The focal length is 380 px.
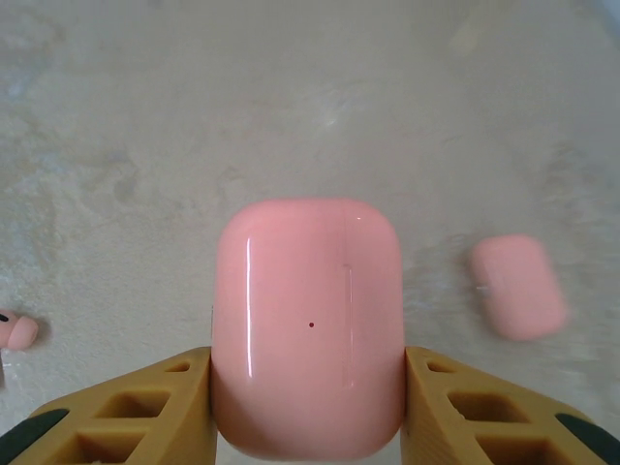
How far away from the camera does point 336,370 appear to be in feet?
0.258

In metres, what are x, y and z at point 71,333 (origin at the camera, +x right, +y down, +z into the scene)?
(-0.108, 0.046, 0.168)

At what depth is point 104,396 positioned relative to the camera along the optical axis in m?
0.070

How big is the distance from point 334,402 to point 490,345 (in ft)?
0.564

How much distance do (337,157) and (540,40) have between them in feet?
0.798

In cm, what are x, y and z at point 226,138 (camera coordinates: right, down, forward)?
(-5.0, -5.5, 22.2)

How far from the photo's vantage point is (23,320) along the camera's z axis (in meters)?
0.159

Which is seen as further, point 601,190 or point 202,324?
point 601,190

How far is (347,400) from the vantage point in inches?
3.04

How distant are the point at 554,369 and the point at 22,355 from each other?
27.4 centimetres

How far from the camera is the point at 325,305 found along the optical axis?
0.082 m

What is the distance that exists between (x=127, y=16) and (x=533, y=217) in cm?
29.6

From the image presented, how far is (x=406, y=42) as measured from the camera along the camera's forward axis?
28.8cm

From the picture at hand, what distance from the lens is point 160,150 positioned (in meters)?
0.209

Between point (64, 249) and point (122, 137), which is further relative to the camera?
point (122, 137)

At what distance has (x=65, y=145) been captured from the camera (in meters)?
0.197

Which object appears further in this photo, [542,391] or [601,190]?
[601,190]
